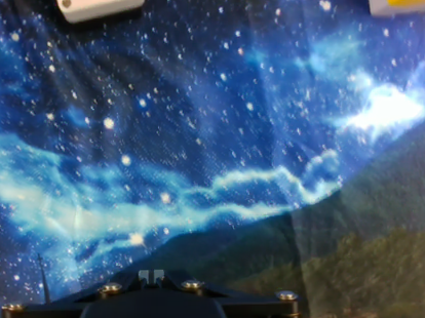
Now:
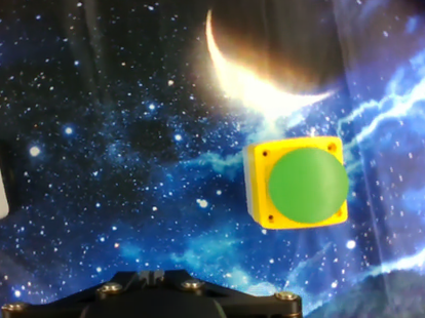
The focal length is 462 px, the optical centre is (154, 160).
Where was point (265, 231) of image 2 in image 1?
[387, 30]
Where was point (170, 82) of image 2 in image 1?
out of view
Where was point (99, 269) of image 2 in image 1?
[222, 68]
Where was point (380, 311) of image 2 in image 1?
out of view
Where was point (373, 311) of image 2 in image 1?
out of view
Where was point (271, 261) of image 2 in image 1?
[393, 61]
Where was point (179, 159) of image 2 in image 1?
out of view
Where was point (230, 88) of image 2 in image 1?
out of view
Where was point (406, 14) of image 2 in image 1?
out of view
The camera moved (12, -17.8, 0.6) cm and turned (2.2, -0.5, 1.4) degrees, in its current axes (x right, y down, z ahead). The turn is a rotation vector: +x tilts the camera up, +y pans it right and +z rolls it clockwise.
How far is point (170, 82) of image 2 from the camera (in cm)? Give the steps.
Match in image 1: out of view, so can't triangulate
Depth by eye ≈ 44.7 cm
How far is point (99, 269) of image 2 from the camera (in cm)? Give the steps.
Match in image 1: (222, 68)
Lens distortion: small
With the camera's turn undone = (222, 68) rotated by (-2.2, 0.5, -1.4) degrees = (224, 85)
Parallax in y = 85 - 269 = -184 px
Pixels from centre = 85 - 160 = -75 px
Depth = (focal length × move down - pixels from centre × move ahead) / parallax = (462 × (-17.8) - (-75) × 0.6) / (-184) = (-8223.6 - (-45)) / (-184) = -8178.6 / (-184) = 44.4 cm
